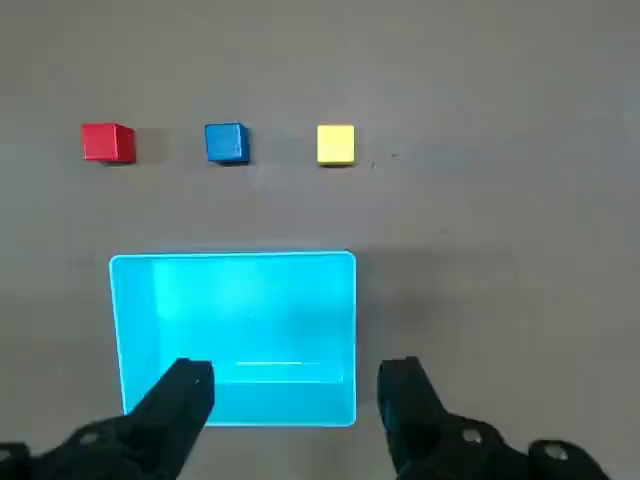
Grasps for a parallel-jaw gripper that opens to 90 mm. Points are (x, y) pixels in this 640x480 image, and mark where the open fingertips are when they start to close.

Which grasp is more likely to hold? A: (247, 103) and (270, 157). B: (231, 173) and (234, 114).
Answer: B

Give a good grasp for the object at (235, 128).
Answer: [[204, 145], [255, 143]]

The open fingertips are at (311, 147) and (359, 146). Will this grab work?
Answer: Yes

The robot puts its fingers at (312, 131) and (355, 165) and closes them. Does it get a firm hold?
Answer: Yes

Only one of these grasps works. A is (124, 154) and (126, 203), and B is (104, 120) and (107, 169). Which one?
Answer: B

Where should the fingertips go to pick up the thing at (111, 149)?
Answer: [[105, 170], [123, 118]]

